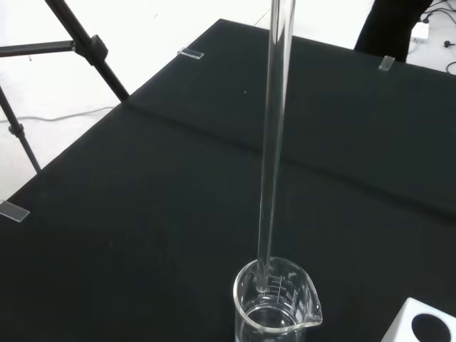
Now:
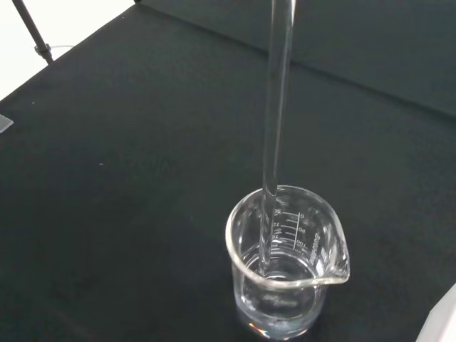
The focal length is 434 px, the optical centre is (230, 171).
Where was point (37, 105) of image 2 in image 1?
[48, 196]
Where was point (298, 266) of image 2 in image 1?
[281, 317]
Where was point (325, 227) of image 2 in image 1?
[303, 285]
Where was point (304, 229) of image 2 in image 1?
[285, 288]
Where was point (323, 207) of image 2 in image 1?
[300, 272]
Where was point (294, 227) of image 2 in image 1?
[278, 286]
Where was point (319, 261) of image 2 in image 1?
[298, 311]
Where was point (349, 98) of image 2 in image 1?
[304, 177]
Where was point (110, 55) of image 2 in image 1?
[105, 149]
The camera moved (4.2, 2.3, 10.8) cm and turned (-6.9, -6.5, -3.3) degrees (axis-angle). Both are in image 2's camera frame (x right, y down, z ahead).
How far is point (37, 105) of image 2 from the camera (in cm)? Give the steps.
Match in image 1: (48, 196)
Lens distortion: small
Without the rotation = (48, 196) rotated by (6.9, 6.5, 3.3) degrees = (104, 135)
Shift in x = 104 - 37 = 67 px
Pixels from centre = 104 - 230 = -126 px
Depth = (focal length · move right - pixels from centre · move ahead) / shift = (434 · 4.2 - (-126) · 10.8) / 67 = (1822.8 - (-1360.8)) / 67 = 3183.6 / 67 = 47.5 cm
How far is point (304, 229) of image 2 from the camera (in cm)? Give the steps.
Match in image 1: (285, 288)
Lens distortion: small
Without the rotation = (285, 288) rotated by (6.9, 6.5, 3.3) degrees = (329, 240)
Shift in x = 329 - 304 = 25 px
Pixels from centre = 329 - 230 = 99 px
Depth = (focal length · move right - pixels from centre · move ahead) / shift = (434 · 4.2 - 99 · 10.8) / 25 = (1822.8 - 1069.2) / 25 = 753.6 / 25 = 30.1 cm
